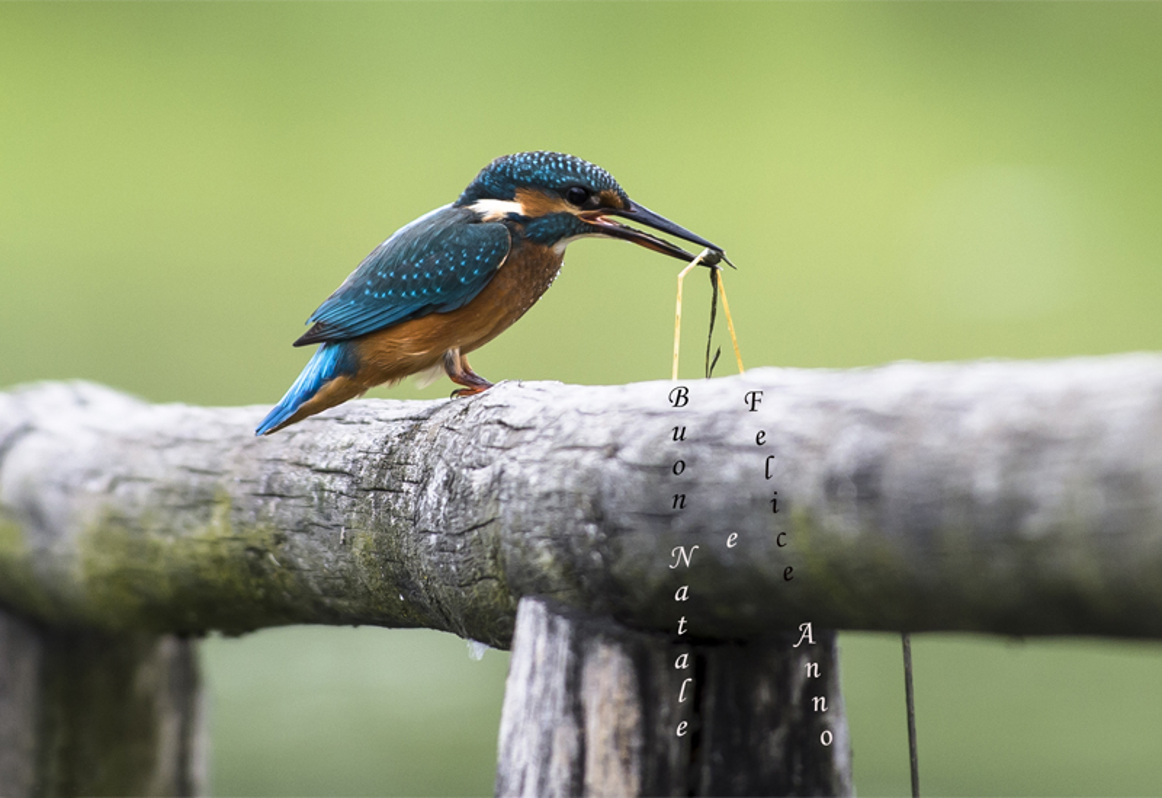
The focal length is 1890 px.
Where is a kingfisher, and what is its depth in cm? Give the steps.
Position in the image: (461, 278)
Edge pixels: (256, 430), (613, 182)
Span in the image = √((613 − 256)² + (430 − 182)²) = 435 px
Actual span ≈ 13.7 cm
Depth = focal length × actual span / span in the image = 1890 × 13.7 / 435 = 59.5 cm
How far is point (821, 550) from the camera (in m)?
0.410
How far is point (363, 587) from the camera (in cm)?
53.8
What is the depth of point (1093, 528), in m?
0.376
